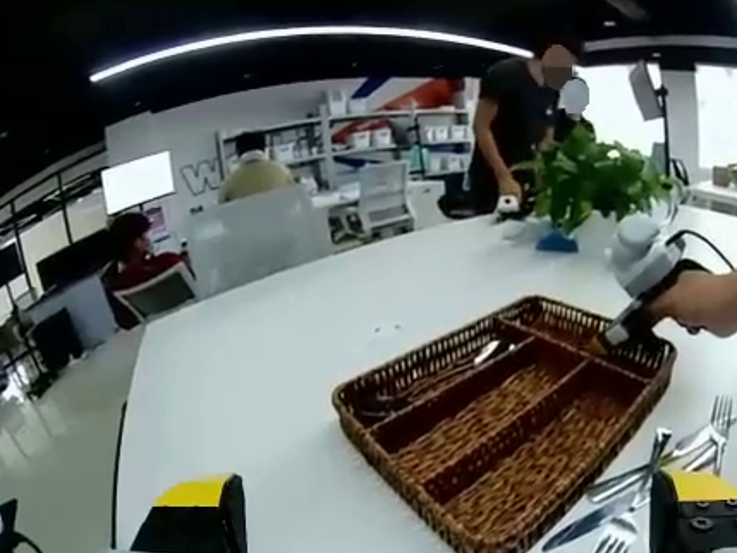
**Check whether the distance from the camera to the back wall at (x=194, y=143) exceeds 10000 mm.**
no

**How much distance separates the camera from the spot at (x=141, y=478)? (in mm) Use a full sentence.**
In camera coordinates, the spot at (x=141, y=478) has a depth of 334 mm.

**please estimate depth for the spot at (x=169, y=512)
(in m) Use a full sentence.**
The distance from the camera to the spot at (x=169, y=512) is 0.075 m.

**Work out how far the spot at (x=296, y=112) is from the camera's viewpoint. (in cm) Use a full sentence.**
The estimated depth of the spot at (x=296, y=112) from the camera is 503.9 cm.

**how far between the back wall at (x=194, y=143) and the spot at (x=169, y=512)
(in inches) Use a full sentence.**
The actual distance between the back wall at (x=194, y=143) and the spot at (x=169, y=512) is close to 219.8 in.

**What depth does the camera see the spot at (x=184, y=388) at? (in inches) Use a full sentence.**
The camera is separated from the spot at (x=184, y=388) by 21.0 in.

